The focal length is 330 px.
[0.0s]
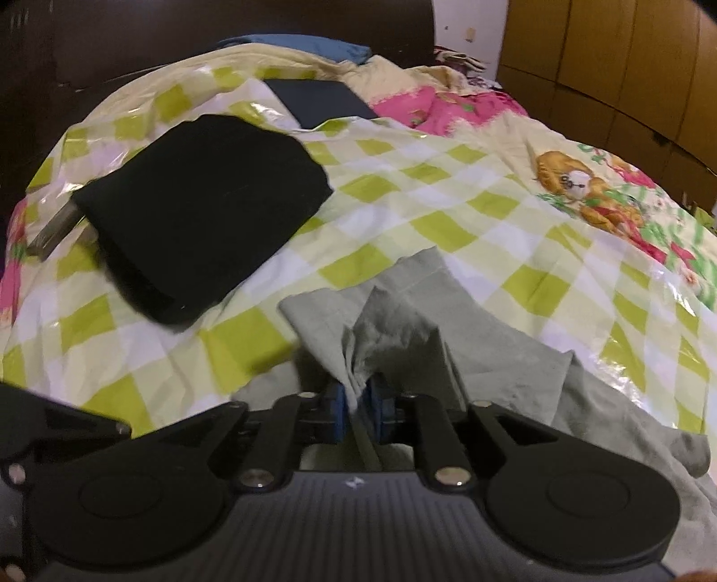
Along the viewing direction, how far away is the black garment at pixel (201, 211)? 26.1cm
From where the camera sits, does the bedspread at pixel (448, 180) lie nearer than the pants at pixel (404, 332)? no
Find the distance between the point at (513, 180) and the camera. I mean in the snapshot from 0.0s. 44.6cm
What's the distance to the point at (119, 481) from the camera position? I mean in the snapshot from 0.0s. 4.5cm
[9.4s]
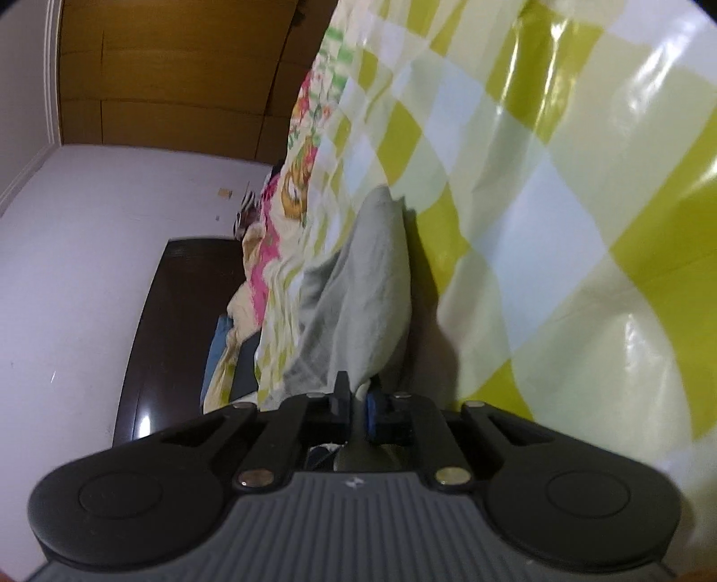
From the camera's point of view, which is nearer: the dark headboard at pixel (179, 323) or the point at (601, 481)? the point at (601, 481)
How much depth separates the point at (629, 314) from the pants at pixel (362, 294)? 10.3cm
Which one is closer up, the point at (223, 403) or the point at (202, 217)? the point at (223, 403)
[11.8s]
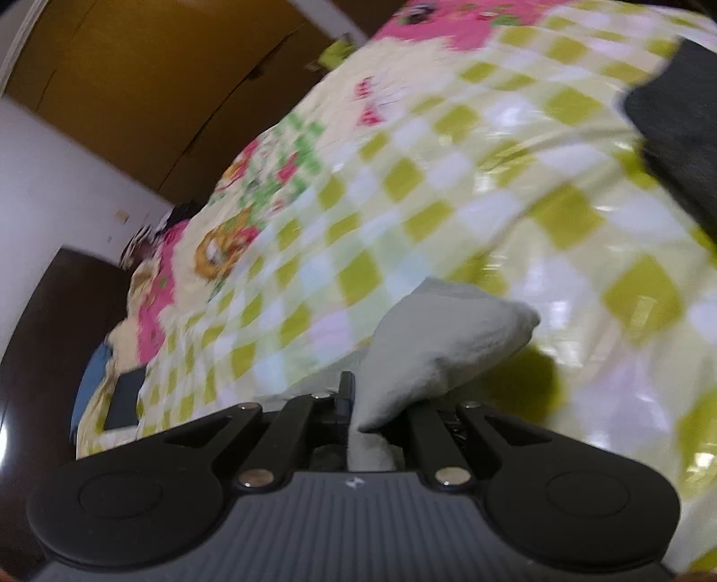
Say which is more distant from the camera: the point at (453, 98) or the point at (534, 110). the point at (453, 98)
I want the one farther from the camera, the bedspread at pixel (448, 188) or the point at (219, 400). the point at (219, 400)
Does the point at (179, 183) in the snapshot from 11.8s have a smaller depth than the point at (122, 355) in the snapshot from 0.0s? no
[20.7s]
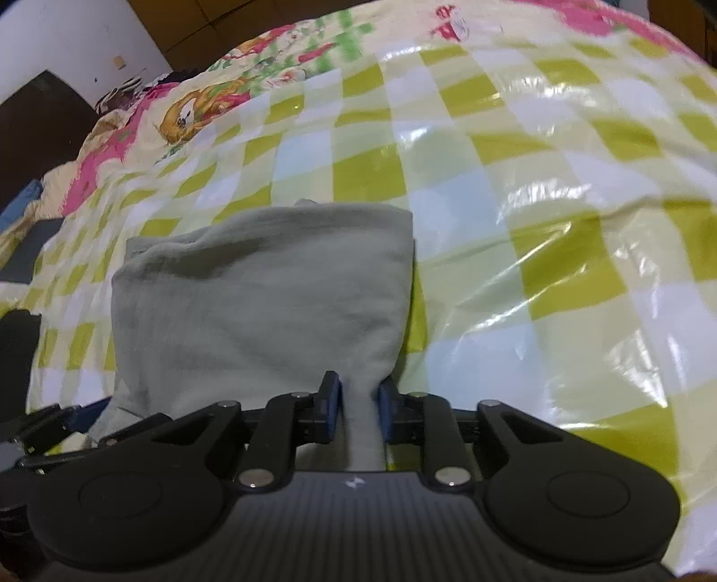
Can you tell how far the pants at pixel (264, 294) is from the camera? 15.9cm
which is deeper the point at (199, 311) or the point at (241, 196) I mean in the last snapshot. the point at (241, 196)
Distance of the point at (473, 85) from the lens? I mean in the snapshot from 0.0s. 106.3cm
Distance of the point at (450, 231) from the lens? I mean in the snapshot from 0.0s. 33.7cm
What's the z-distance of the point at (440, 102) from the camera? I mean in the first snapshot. 70.7cm
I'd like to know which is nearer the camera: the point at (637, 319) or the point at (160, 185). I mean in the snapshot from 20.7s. the point at (637, 319)
